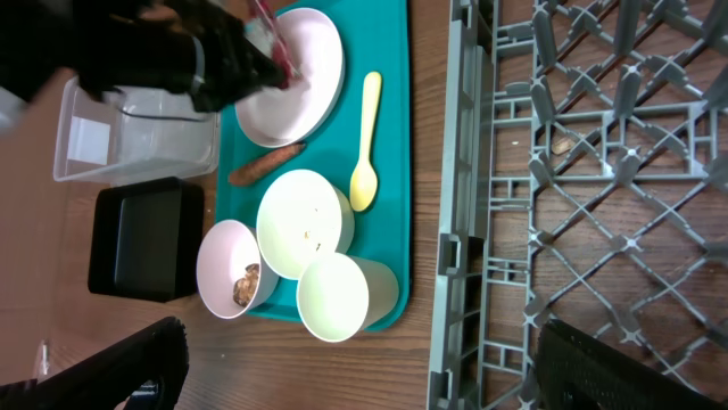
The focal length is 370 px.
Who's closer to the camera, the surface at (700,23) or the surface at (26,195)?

surface at (700,23)

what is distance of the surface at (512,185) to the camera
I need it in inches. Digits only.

12.7

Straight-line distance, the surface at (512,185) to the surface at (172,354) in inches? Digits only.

11.8

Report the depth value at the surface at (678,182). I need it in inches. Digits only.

10.4

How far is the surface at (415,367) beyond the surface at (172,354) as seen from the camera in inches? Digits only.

10.8

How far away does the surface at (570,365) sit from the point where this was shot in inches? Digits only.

3.2

